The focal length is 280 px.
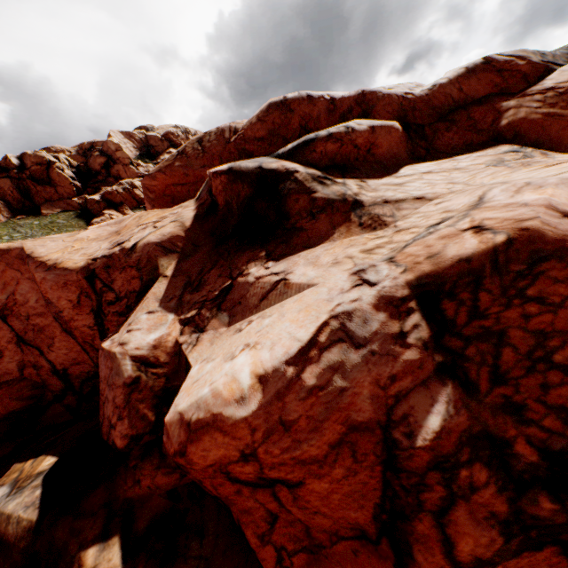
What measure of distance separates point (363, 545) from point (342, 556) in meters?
0.61

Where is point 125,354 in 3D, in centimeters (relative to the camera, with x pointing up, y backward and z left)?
(-250, -1005, 561)

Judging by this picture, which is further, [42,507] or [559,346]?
[42,507]

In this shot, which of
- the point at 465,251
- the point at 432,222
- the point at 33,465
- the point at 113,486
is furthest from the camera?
the point at 33,465

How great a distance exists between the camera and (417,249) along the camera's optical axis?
786 centimetres

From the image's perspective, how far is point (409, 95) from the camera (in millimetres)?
17453

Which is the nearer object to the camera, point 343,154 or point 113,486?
point 113,486

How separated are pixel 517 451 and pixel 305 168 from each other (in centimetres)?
1310

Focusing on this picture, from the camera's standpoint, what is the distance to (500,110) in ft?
50.2

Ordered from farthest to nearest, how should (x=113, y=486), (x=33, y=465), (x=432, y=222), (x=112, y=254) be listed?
(x=112, y=254), (x=33, y=465), (x=113, y=486), (x=432, y=222)

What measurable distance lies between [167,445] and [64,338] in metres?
13.2

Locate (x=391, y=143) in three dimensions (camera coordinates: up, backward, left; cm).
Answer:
(755, -1524, -579)

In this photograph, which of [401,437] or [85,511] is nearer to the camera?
[401,437]

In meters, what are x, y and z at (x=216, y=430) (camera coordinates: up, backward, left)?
(-3.09, -5.98, 1.43)

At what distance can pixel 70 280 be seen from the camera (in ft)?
48.5

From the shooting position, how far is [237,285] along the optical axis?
38.1 ft

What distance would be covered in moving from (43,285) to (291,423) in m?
15.9

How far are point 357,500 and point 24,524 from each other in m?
10.1

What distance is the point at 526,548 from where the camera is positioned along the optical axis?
202 inches

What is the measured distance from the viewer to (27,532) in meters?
8.48

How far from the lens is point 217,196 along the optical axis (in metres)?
15.4

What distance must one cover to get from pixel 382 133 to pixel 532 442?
14863 mm

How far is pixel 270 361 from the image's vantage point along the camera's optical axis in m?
6.61
